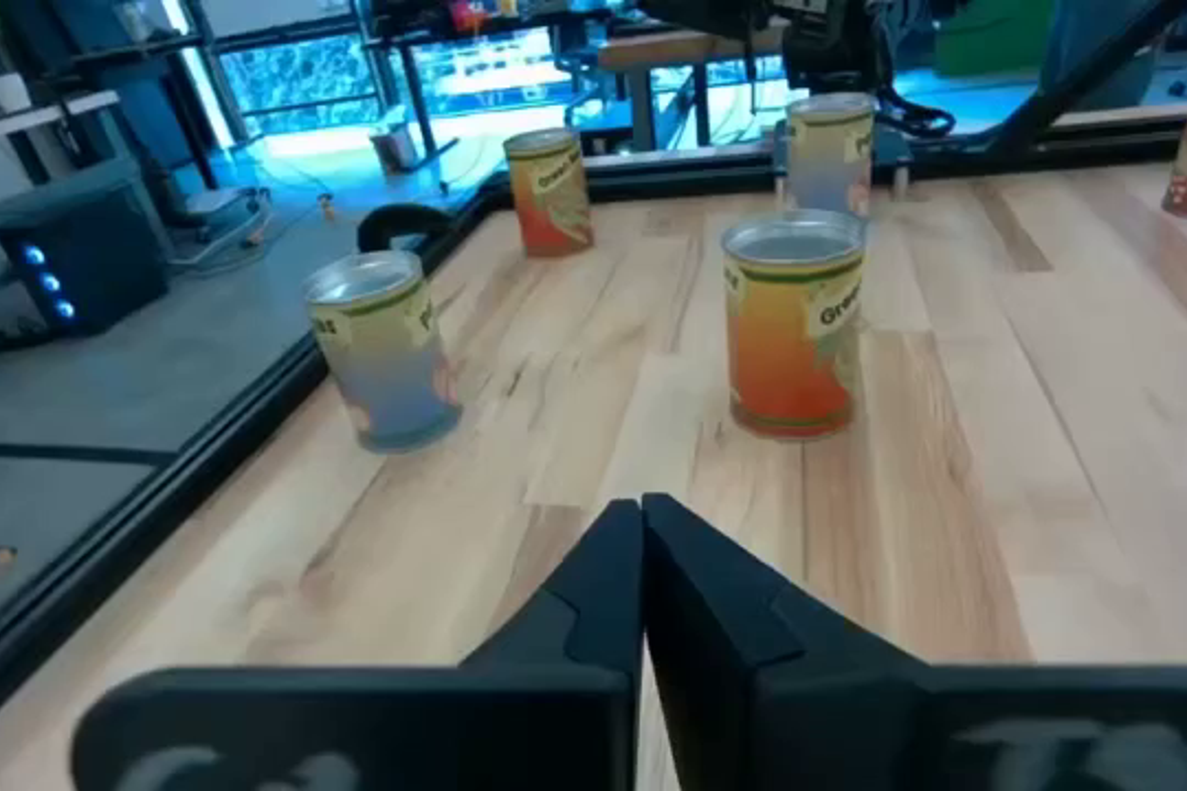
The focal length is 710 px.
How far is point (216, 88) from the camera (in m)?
4.446
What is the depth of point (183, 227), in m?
3.655
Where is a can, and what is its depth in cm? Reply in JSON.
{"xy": [794, 251], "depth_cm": 32.6}
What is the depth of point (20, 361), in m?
2.801
